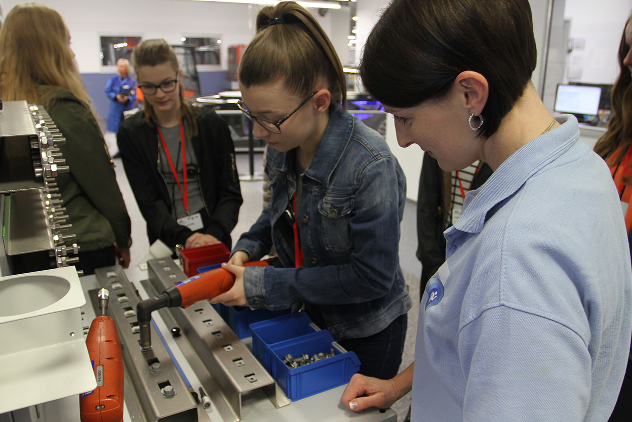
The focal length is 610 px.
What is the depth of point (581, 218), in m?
0.749
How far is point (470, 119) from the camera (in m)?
0.832
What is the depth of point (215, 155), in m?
2.114
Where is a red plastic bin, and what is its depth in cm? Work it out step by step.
Location: (203, 257)
Edges: (182, 264), (229, 250)
Size in pixels = sqrt((229 - 182)**2 + (264 - 250)**2) = 49 px
Actual size ~ 12.8 cm
Depth = focal length * actual size / size in pixels = 610 * 12.8 / 49 = 159.3 cm
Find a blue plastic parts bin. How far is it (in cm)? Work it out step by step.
Location: (312, 370)
Edges: (272, 369), (359, 361)
Size in pixels = sqrt((359 - 272)**2 + (369 - 361)**2) = 87 px
Actual size ~ 16.8 cm
Depth = focal length * actual size / size in pixels = 610 * 16.8 / 87 = 117.8 cm
